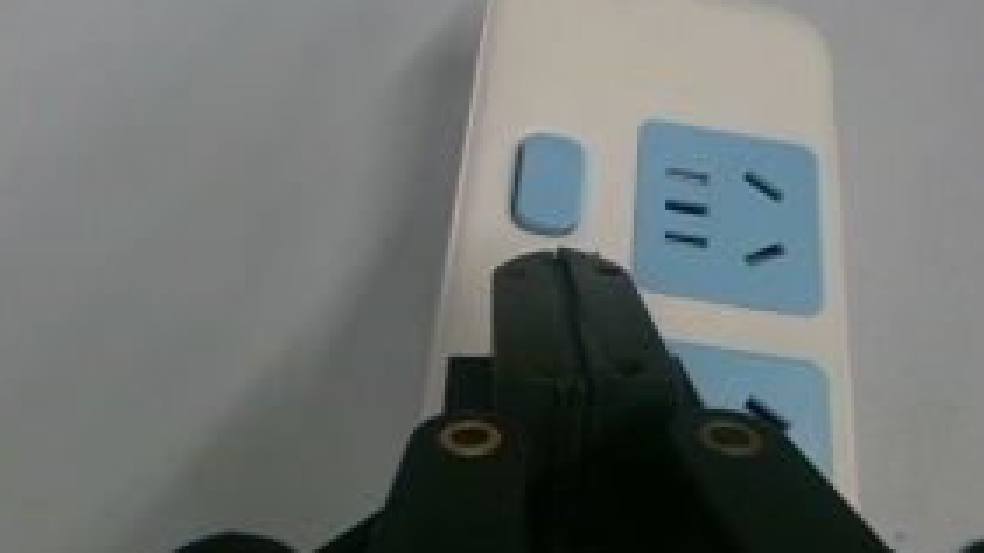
i want the power strip located at (649, 155) where the blue switch button located at (551, 159) is. how far left/right, up/down and forward/back in camera terms? Use mm.
18mm to the left, then 1mm down, then 4mm back
Hey, can you tell me if the blue switch button is wider than 27mm?
no
